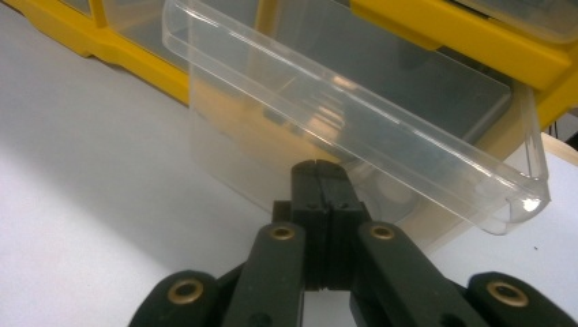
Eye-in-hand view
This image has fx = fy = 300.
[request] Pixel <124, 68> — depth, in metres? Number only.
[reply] 0.218
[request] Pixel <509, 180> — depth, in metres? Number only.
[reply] 0.065
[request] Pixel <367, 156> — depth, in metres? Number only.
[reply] 0.079
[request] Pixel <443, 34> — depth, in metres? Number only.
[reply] 0.109
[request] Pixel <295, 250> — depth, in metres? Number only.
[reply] 0.064
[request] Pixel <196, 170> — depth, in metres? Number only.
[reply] 0.177
